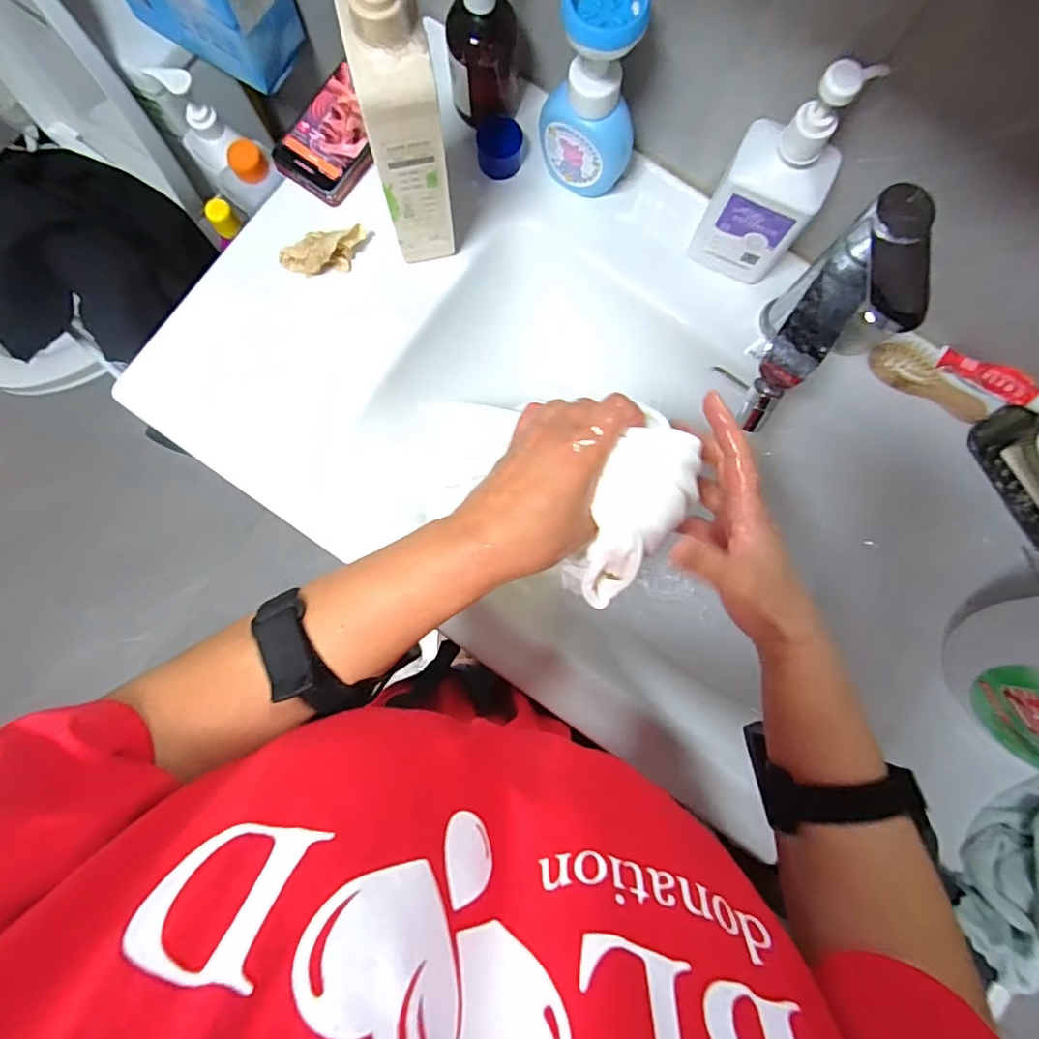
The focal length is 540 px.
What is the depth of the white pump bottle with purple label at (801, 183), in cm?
45.5
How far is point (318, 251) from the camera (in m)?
0.516
